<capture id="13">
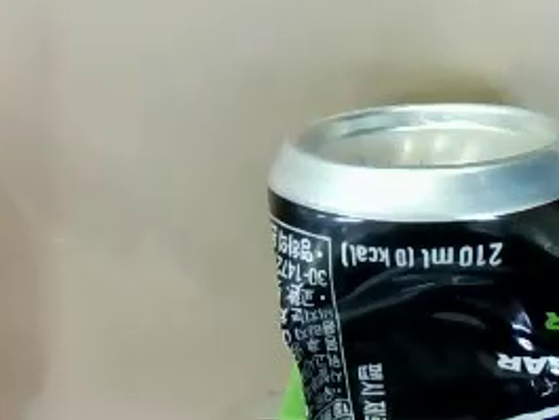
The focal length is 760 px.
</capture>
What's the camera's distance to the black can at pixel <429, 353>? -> approximately 0.102m
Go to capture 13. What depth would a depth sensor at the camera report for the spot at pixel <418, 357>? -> approximately 0.103m
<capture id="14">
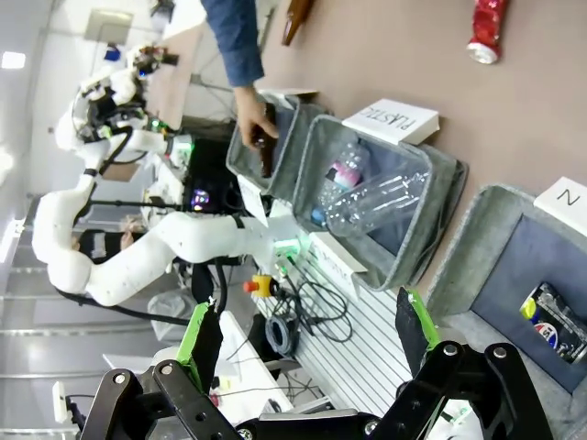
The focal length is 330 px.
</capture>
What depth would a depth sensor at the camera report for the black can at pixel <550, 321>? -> approximately 0.300m
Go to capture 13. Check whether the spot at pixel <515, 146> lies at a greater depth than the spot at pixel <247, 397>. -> no
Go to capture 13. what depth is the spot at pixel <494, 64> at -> approximately 0.132m
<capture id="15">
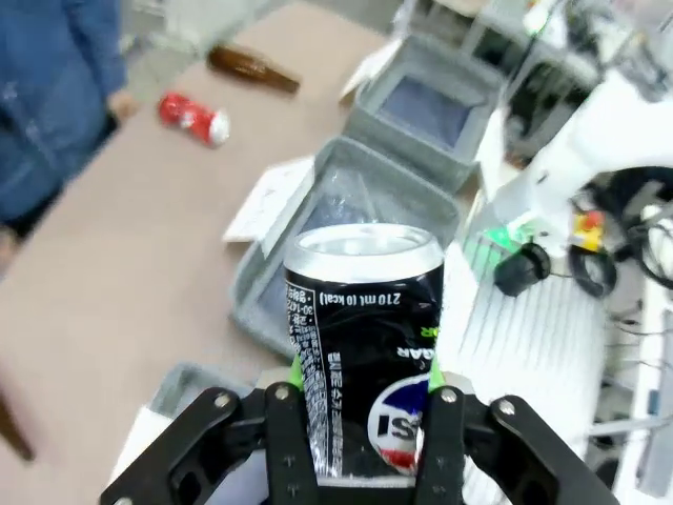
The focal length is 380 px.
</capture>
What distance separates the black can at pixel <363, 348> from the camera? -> approximately 0.104m
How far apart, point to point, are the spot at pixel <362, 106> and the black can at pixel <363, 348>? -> approximately 0.489m
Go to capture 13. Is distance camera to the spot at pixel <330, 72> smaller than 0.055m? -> no
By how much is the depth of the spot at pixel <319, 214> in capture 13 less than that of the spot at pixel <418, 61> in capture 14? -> 0.389m
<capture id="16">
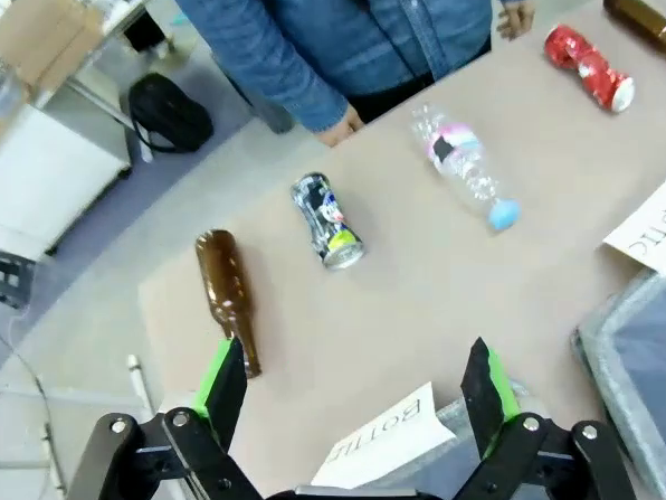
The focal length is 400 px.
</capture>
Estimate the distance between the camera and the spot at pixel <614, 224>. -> approximately 0.326m
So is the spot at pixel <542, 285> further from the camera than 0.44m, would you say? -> no
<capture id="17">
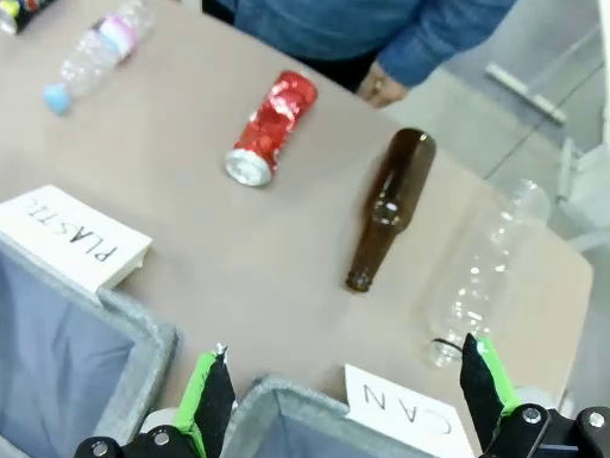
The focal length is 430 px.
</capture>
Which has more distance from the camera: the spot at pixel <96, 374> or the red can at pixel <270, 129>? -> the red can at pixel <270, 129>
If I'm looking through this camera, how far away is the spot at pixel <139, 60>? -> approximately 0.421m
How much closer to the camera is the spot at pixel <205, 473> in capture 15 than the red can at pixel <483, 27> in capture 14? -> 0.247m
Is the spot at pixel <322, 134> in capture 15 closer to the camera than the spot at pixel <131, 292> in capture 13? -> no
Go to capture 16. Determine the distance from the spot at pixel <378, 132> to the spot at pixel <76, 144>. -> approximately 1.816m
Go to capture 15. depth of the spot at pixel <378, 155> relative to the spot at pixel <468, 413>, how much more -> approximately 0.395m
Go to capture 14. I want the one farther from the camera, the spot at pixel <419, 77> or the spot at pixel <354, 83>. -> the spot at pixel <354, 83>
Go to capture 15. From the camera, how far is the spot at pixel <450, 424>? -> approximately 0.095m
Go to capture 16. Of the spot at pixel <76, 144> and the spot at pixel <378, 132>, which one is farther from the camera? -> the spot at pixel <76, 144>
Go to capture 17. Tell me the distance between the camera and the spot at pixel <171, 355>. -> approximately 0.334m
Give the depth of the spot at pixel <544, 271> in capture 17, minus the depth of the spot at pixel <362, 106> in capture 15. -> -0.125m
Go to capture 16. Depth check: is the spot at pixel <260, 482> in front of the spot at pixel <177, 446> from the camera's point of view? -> no
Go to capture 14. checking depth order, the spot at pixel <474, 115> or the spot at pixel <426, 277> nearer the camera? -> the spot at pixel <474, 115>
